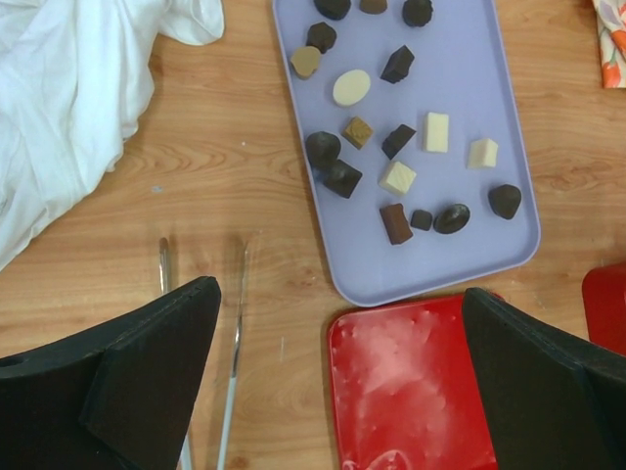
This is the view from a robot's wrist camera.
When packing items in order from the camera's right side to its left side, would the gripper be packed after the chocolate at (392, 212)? yes
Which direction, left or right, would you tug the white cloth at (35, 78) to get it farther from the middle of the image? left
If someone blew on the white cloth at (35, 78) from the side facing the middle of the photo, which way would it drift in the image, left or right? left
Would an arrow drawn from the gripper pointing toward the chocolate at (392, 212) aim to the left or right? right
